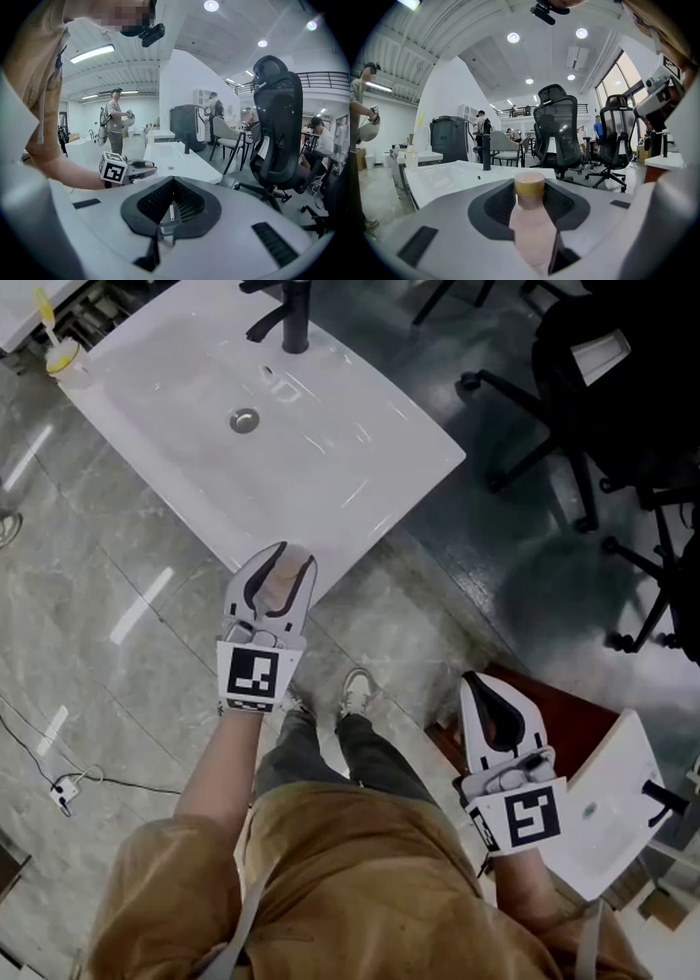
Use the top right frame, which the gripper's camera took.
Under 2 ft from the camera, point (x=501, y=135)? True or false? False
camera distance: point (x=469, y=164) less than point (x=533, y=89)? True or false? True
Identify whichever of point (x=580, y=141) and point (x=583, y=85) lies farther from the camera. point (x=583, y=85)
